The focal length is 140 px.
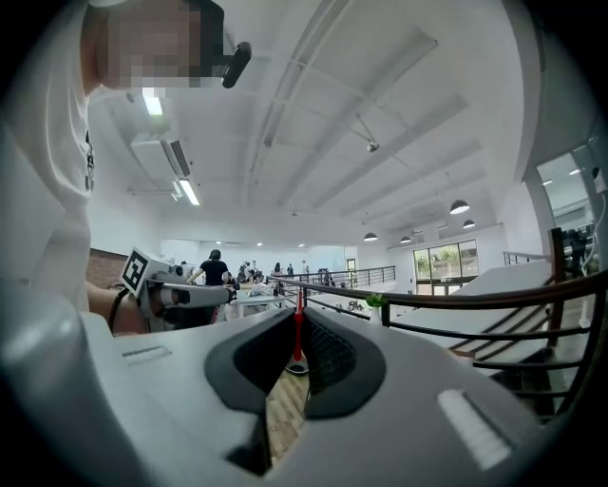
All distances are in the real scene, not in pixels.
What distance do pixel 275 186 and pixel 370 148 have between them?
3052 millimetres

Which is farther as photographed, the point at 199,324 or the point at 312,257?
the point at 312,257

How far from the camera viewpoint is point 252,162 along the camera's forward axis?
2.761 meters

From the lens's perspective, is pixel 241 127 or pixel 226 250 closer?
pixel 241 127

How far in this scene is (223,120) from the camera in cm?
178.6

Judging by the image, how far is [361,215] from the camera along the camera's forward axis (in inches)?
244.86

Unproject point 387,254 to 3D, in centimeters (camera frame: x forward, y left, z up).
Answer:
(686.0, -453.8, -75.8)

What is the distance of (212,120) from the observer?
1730mm

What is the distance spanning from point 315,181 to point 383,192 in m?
2.512

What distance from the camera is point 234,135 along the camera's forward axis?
2.151 metres

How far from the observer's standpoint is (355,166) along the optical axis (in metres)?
3.545

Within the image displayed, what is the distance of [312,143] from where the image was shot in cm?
269.4

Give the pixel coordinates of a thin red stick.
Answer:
[298,336]

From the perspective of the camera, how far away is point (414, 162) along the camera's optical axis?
302.4 centimetres

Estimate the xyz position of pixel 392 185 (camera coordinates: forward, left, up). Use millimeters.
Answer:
(4211, -3123, 1865)

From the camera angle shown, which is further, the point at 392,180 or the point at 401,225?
the point at 401,225

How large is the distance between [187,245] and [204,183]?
3332mm

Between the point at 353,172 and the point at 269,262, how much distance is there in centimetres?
482.5
